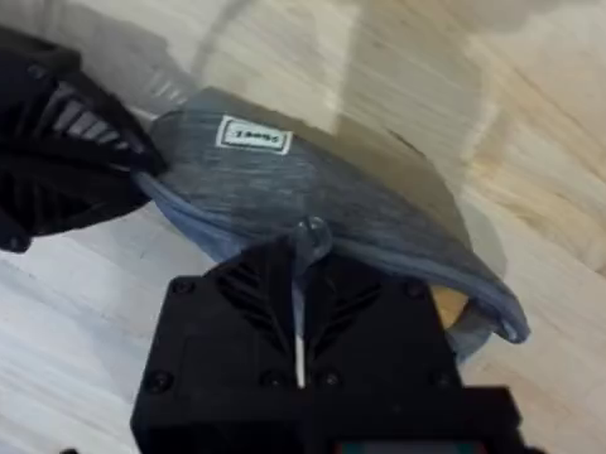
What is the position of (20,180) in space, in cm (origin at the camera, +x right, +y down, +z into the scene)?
(-12.0, -2.0, 19.5)

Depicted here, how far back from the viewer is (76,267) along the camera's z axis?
327 millimetres

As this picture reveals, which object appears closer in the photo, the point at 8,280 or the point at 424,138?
the point at 424,138

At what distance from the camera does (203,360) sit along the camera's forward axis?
136 millimetres

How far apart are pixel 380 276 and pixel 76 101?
14.0 centimetres

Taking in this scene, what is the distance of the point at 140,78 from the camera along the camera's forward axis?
0.268m

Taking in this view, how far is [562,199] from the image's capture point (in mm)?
281

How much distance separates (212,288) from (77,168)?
3.67 inches

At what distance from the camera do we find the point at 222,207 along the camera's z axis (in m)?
0.207

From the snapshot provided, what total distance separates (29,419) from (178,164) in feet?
1.031

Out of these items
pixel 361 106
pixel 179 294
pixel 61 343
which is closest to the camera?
pixel 179 294

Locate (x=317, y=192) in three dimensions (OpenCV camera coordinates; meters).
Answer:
(0.006, -0.016, 0.207)

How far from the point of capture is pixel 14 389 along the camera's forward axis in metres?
0.383

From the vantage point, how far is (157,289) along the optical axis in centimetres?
33.0

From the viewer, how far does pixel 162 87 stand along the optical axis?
269 mm

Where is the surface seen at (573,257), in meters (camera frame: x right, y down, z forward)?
(0.172, 0.020, 0.296)

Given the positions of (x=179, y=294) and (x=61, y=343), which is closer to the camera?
(x=179, y=294)

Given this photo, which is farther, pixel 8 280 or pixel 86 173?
pixel 8 280

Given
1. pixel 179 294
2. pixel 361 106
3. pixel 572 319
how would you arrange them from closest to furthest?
pixel 179 294, pixel 361 106, pixel 572 319

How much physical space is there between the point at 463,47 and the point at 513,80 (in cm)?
3.3

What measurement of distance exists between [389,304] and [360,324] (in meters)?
0.015

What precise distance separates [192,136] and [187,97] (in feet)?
0.197

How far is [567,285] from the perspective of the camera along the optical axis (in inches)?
11.99
